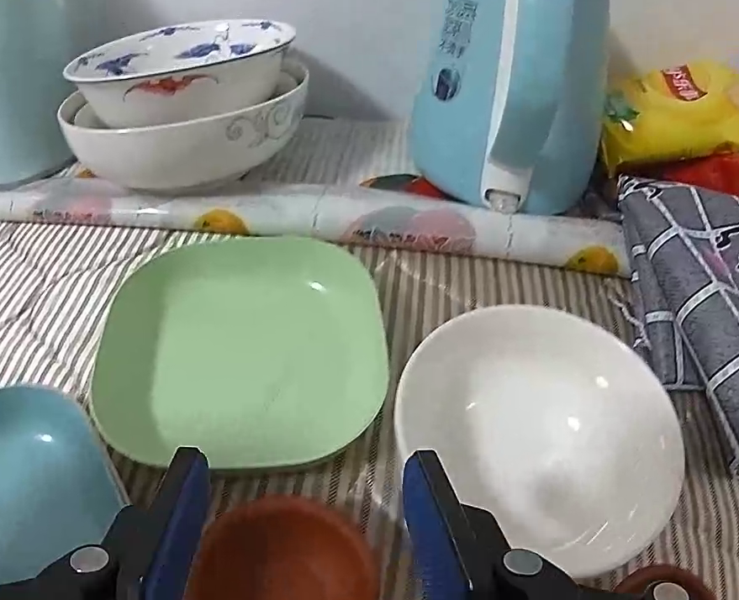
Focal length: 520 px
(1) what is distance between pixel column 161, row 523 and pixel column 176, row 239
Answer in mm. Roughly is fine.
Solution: 284 mm.
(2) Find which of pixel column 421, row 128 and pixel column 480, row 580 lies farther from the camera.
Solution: Pixel column 421, row 128.
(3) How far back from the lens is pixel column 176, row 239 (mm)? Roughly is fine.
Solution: 336 mm.
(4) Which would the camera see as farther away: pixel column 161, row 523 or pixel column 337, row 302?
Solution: Pixel column 337, row 302.
